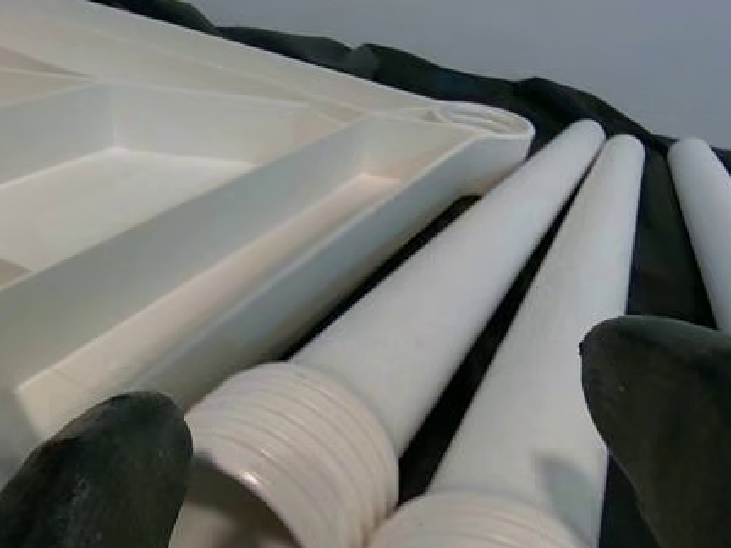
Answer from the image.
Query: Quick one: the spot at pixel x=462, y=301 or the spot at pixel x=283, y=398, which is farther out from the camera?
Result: Probably the spot at pixel x=462, y=301.
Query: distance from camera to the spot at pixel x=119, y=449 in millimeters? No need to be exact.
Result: Close to 76mm.
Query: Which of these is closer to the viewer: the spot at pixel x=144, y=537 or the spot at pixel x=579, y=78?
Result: The spot at pixel x=144, y=537 is in front.
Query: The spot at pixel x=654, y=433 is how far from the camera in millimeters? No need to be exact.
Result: 85mm from the camera.
